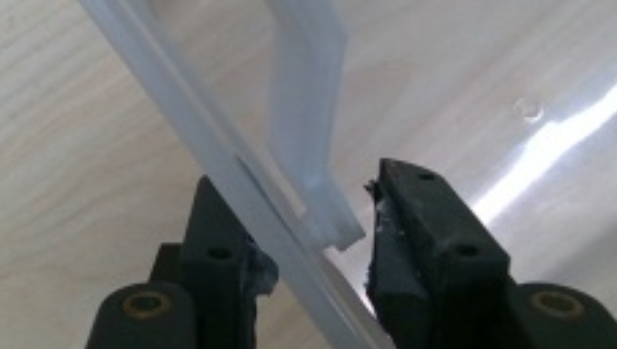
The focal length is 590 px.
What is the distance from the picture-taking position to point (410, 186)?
10.2 cm

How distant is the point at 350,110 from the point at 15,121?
0.320 feet

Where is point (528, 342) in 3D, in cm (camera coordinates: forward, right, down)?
(6.9, 2.5, 1.9)

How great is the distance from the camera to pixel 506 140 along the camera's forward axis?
0.583 ft

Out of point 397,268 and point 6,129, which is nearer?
point 397,268

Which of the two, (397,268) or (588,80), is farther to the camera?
(588,80)

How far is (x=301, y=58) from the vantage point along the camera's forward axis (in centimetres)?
17.3

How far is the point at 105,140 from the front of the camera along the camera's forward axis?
0.168 meters

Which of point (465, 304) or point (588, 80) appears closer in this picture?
point (465, 304)

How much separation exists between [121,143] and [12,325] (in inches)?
2.45

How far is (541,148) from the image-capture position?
179 millimetres

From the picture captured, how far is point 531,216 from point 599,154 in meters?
0.027

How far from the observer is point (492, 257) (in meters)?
0.079

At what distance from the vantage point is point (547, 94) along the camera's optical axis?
179mm

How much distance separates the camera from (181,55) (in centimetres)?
16.5

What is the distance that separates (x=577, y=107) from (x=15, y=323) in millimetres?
176

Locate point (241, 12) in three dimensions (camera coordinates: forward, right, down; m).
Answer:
(0.172, -0.020, -0.047)

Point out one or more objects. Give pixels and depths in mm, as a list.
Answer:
- white rib (307, 61): 173 mm
